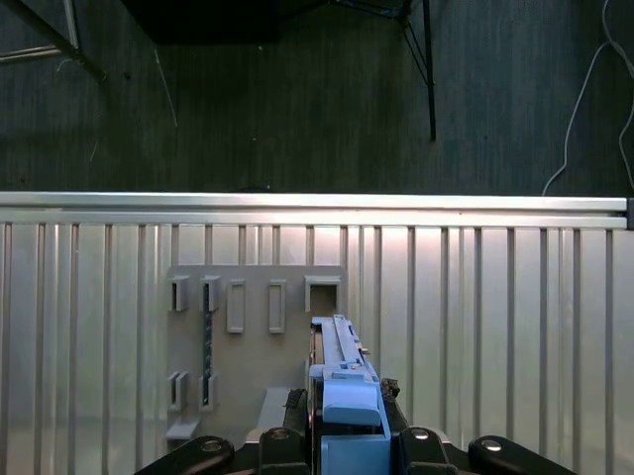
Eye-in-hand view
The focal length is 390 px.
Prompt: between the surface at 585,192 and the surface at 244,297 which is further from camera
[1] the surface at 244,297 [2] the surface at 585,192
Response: [2]

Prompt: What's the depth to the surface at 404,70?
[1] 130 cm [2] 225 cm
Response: [1]

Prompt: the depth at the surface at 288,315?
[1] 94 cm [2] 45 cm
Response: [2]

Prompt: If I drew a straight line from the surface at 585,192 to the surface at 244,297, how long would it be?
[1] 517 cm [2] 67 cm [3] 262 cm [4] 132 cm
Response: [4]

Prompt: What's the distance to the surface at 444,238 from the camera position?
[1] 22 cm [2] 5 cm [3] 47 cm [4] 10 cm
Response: [3]

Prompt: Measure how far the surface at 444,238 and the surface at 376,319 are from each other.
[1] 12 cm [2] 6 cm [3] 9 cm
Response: [1]

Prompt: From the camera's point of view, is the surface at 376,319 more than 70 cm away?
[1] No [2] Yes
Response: [1]

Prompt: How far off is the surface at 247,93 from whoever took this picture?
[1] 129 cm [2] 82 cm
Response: [1]

